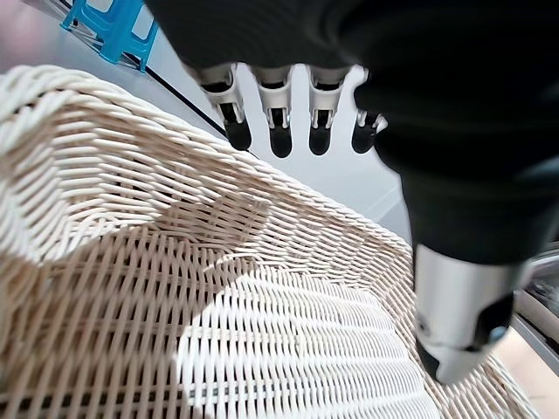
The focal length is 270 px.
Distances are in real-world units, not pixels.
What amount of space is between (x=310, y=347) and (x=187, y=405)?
0.107m

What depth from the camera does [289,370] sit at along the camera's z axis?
194mm

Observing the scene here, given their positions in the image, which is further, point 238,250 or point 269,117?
point 238,250

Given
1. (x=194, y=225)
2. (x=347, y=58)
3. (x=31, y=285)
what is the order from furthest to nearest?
(x=194, y=225) > (x=31, y=285) > (x=347, y=58)

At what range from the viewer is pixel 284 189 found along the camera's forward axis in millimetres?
230

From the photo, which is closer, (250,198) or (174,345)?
(174,345)

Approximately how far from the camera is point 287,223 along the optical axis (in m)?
0.248

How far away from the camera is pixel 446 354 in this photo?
3.17 inches

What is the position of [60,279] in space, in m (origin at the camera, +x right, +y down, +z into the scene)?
(-0.116, 0.028, 0.142)

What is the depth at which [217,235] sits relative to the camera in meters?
0.229

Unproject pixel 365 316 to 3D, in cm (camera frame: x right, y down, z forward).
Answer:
(8.2, 9.4, 28.2)

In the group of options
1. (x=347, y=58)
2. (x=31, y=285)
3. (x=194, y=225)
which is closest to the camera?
(x=347, y=58)

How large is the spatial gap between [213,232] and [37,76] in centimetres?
13.7

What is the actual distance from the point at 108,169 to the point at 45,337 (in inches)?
3.95

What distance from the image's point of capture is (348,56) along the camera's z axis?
5.7 cm

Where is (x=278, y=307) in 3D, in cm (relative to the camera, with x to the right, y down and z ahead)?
(-0.6, 6.8, 22.4)

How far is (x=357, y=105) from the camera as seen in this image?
61 mm

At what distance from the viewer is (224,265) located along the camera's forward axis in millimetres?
223

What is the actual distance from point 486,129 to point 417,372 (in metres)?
0.293

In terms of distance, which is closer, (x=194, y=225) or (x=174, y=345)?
(x=174, y=345)

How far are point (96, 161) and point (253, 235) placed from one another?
12.4 cm

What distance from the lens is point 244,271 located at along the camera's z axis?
23.1cm

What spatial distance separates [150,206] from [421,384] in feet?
0.941
